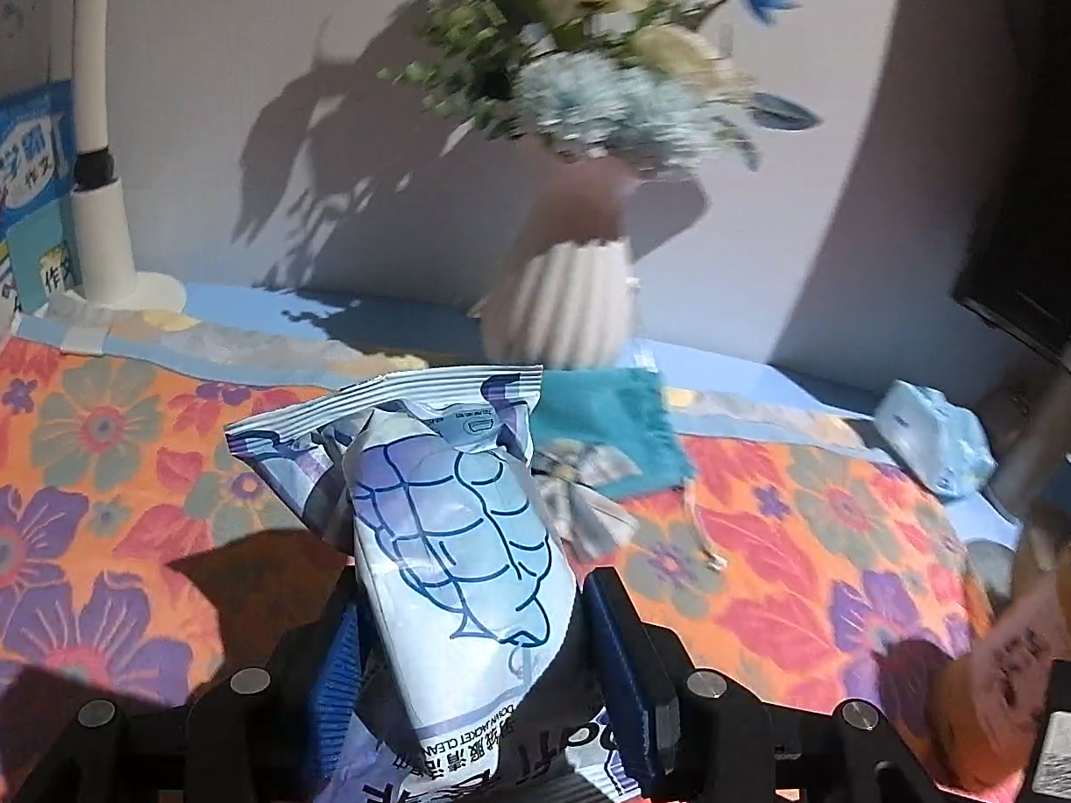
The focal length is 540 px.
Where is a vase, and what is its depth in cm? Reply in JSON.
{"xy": [556, 308], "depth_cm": 29.4}
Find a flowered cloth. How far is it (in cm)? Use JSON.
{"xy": [79, 537], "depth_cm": 21.4}
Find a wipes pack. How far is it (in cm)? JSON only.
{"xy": [478, 699], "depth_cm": 9.5}
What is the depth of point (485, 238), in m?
0.415
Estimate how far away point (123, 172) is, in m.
0.363
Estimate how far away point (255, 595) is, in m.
0.216
